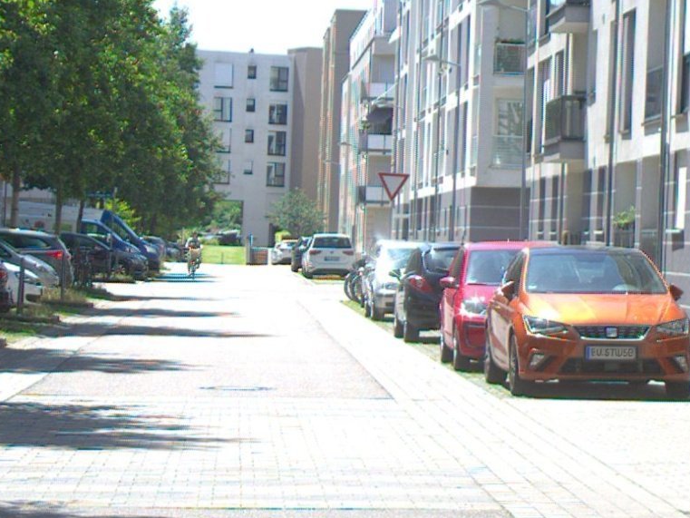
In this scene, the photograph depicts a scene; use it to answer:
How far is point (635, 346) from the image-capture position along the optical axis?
29.3m

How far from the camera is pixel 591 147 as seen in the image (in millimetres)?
65600

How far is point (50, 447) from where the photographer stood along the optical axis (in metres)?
21.7

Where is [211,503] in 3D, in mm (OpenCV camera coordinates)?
(-748, 1363, 17444)

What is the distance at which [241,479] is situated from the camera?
19246 mm

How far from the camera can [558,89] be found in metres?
79.5

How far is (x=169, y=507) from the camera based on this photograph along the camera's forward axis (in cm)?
1717

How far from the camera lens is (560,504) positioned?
17717 mm

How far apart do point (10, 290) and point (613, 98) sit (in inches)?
924

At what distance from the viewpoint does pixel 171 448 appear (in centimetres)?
2184

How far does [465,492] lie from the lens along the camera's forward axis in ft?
60.8

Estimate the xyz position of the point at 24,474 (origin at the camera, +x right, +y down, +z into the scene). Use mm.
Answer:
(-1992, 1332, 19300)

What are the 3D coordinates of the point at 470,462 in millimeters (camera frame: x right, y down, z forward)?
(830, 1341, 20678)
